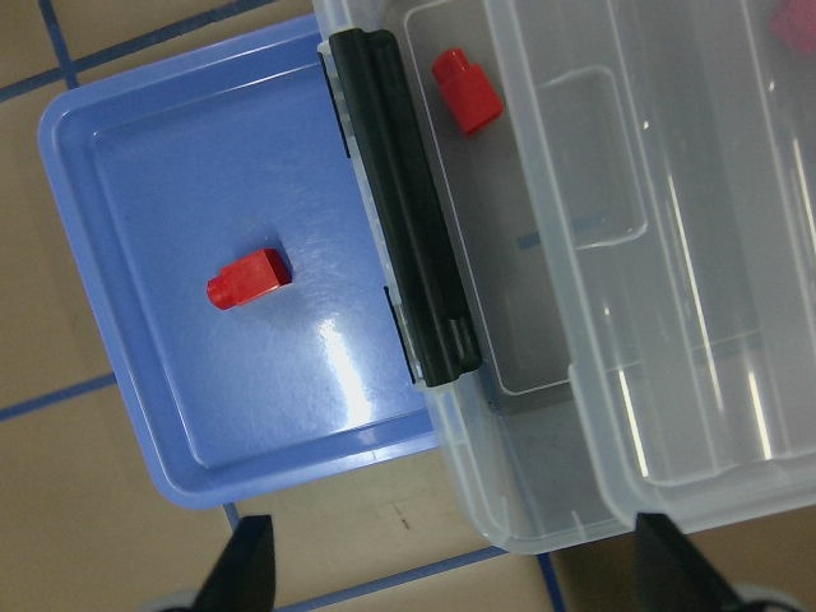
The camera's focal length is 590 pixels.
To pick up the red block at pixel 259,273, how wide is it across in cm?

3.1 centimeters

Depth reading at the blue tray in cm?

46.4 centimeters

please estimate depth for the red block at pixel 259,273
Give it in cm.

44.8 centimeters

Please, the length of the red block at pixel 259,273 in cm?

6.2 centimeters

